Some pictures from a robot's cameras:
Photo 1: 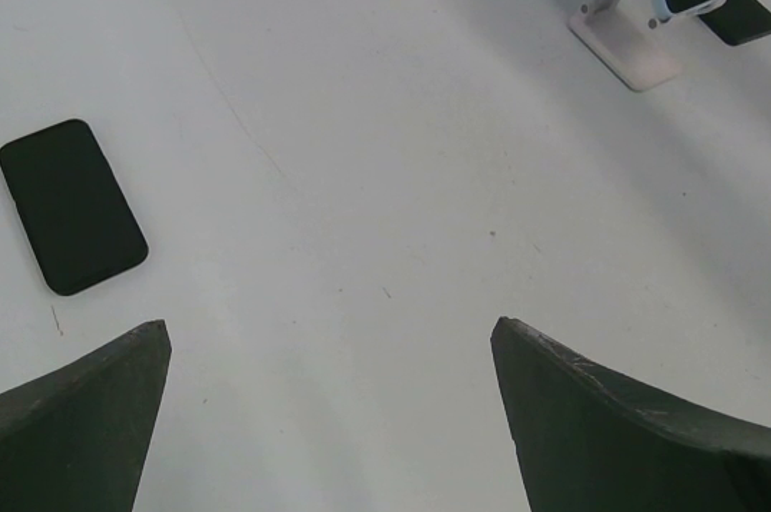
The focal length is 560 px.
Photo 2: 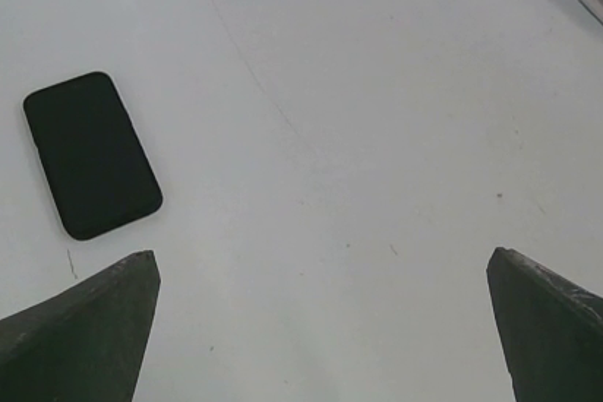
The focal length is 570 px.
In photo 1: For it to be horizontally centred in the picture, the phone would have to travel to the right.
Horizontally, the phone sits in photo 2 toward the left.
